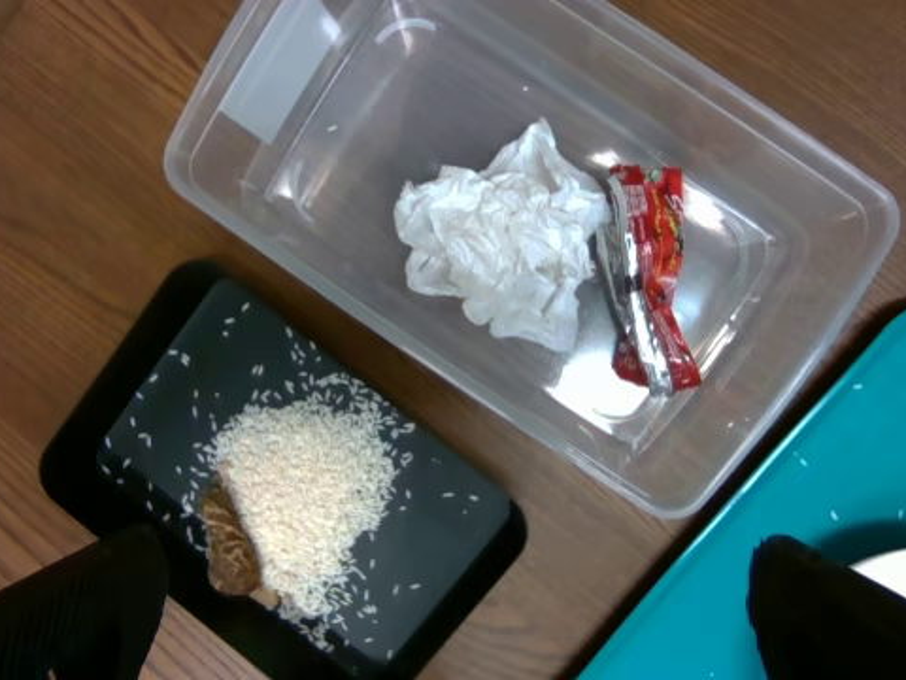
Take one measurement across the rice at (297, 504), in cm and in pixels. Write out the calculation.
True size ~ 10.9 cm
Edges: (244, 527), (394, 465)
Apparent size = sqrt((394 - 244)**2 + (527 - 465)**2) = 162 px
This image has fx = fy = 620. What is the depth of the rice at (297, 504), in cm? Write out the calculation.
Depth = focal length * true size / apparent size = 620 * 10.9 / 162 = 41.7 cm
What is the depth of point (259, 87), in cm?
32.8
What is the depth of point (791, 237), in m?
0.372
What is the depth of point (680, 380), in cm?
35.5
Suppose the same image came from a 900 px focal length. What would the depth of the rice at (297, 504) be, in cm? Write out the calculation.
Depth = focal length * true size / apparent size = 900 * 10.9 / 162 = 60.6 cm
